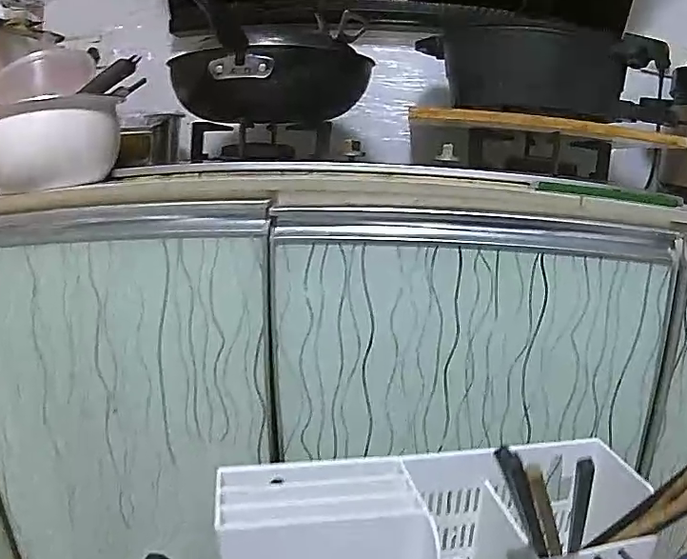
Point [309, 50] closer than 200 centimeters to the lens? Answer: Yes.
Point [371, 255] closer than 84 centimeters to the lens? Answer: Yes.
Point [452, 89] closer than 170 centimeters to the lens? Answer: Yes.
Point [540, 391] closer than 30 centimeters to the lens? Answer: No.
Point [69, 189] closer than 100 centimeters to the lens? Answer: Yes.
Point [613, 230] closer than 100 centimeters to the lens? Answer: Yes.
